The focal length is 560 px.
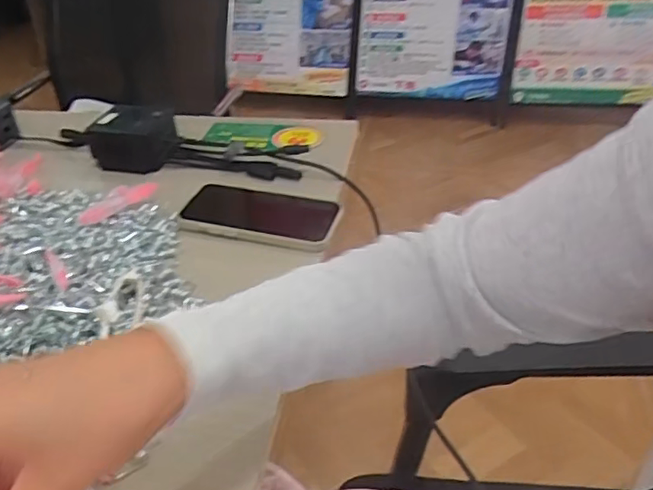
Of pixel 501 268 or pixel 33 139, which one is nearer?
pixel 501 268

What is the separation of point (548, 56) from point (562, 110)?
0.653ft

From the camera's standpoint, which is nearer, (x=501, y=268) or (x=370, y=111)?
(x=501, y=268)

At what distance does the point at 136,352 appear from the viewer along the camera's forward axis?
21.3cm

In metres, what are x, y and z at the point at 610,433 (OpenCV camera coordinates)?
(0.541, 0.364, 1.126)

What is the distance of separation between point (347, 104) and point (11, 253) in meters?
1.981

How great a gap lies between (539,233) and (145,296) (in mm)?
289

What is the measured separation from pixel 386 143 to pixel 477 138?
1.133 ft

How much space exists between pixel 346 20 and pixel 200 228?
1.958 meters

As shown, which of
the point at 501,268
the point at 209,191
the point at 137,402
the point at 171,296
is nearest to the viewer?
the point at 137,402

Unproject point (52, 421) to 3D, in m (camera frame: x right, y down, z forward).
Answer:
(-0.103, 0.066, 0.197)

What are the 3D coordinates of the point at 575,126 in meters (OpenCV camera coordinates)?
(0.873, -0.414, 2.148)

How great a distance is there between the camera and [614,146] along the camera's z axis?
0.833ft

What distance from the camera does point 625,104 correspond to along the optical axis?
2179mm

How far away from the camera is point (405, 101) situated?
2.285 m

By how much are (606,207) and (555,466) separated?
40.88 inches

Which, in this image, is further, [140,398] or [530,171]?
[530,171]

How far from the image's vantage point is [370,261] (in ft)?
1.037

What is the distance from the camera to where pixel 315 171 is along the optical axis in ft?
1.957

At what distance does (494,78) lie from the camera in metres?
2.254

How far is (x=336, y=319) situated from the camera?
0.274 meters

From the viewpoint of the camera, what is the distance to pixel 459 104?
2274 millimetres

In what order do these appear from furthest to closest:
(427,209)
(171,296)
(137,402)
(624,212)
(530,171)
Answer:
(530,171) > (427,209) > (171,296) > (624,212) > (137,402)
